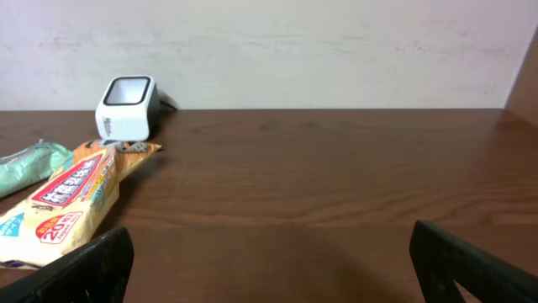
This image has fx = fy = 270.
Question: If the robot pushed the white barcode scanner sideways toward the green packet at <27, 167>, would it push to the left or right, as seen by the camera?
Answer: left

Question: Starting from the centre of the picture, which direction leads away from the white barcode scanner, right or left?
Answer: right

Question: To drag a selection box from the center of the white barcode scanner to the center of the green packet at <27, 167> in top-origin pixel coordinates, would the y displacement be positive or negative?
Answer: positive

